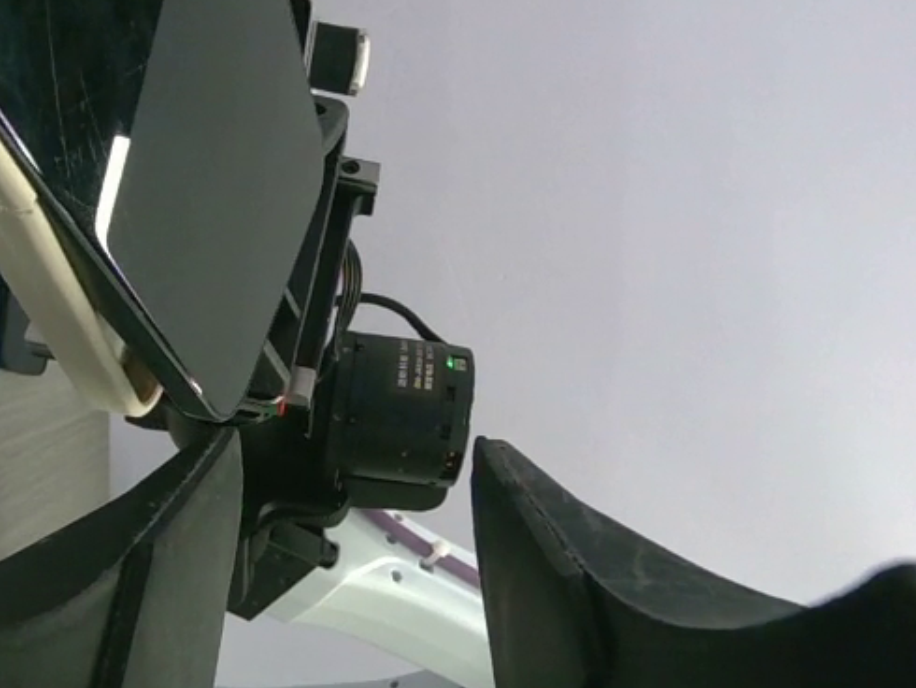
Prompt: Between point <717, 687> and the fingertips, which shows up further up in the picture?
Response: the fingertips

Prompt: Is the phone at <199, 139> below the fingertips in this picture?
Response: no

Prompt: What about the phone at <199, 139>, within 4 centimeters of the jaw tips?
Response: no

